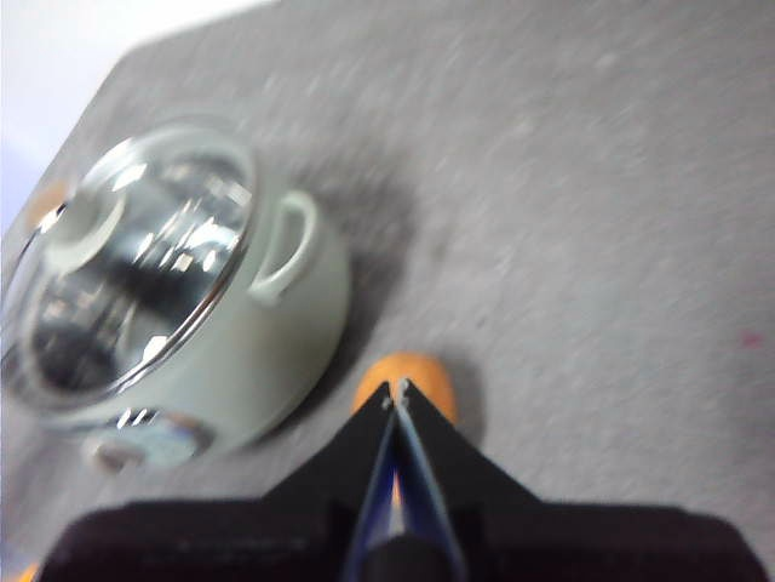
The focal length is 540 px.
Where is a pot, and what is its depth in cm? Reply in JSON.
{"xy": [244, 352], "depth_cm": 34.0}
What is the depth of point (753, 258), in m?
0.33
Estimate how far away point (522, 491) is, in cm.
8.1
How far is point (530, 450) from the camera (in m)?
0.33
